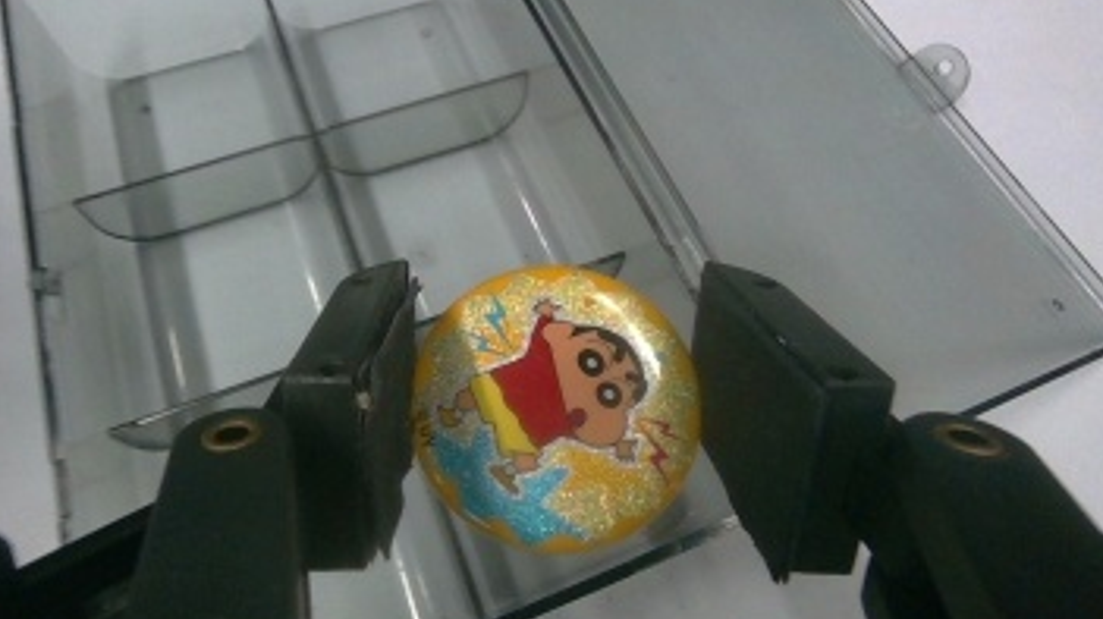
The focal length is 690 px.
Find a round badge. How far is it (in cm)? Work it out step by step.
Position in the image: (554, 378)
Opposite edges: (557, 268), (557, 551)
Apparent size = 551 − 268 = 283 px
Real size ≈ 3.6 cm
Depth = focal length × real size ÷ apparent size = 690 × 3.6 ÷ 283 = 8.8 cm
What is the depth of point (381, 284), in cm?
9.0
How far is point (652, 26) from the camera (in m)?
0.227
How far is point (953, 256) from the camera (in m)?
0.192
